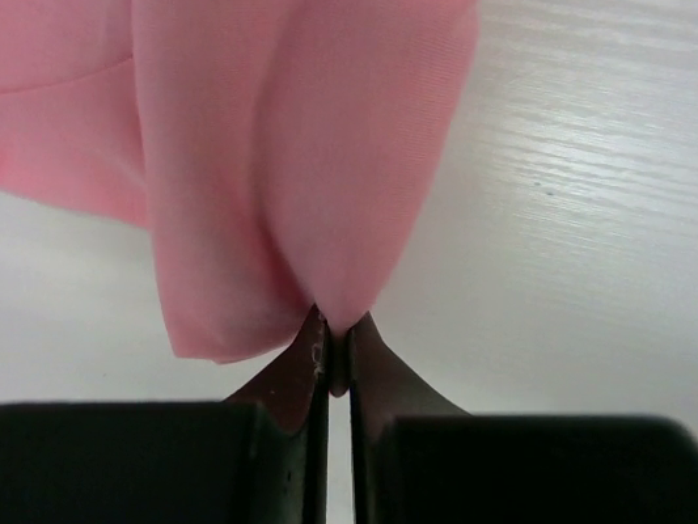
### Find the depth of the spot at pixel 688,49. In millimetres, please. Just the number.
131

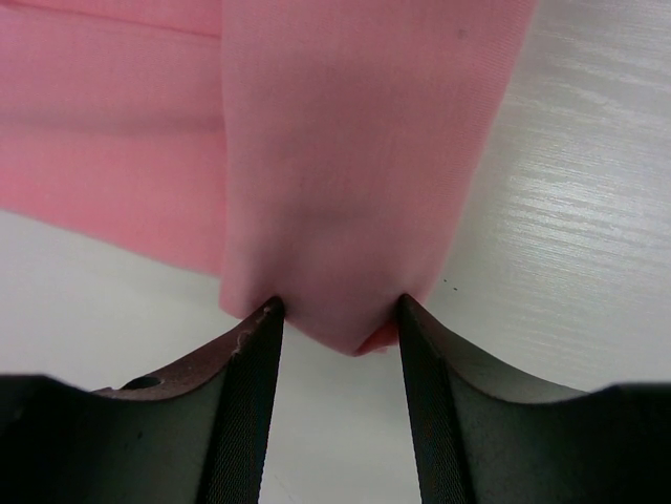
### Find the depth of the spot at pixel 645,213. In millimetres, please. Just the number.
122

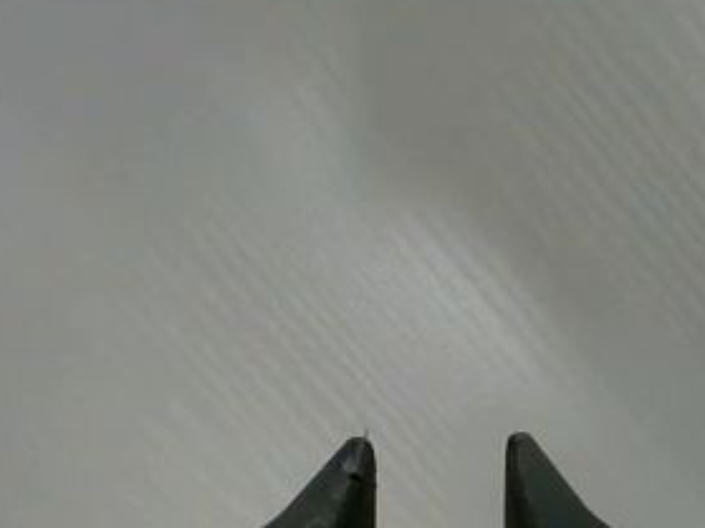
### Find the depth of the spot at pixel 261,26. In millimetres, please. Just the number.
215

